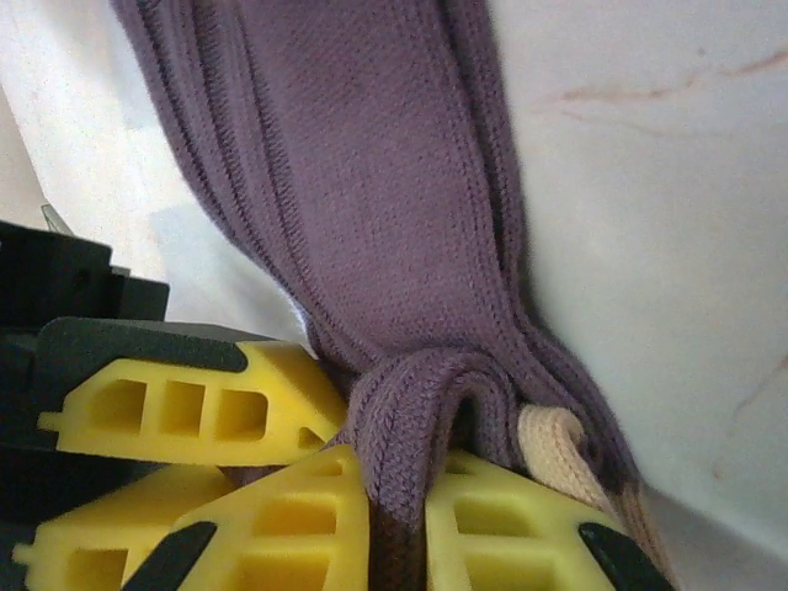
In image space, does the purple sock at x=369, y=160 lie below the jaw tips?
No.
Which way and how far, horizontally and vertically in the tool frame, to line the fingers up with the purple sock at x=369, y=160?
Shift 0.2 in left and 2.2 in up.
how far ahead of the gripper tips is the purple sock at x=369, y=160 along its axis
Estimated 0.8 in.
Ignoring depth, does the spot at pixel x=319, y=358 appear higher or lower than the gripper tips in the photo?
In the photo, the spot at pixel x=319, y=358 appears higher than the gripper tips.
